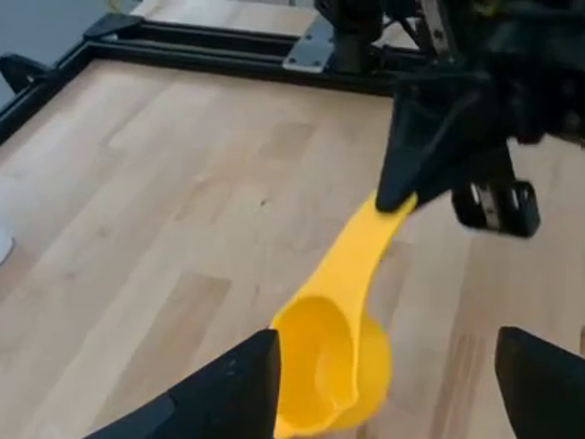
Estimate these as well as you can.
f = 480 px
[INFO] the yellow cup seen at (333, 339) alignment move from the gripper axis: 0.018 meters left / 0.062 meters down
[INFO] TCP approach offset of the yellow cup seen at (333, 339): 0.124 meters
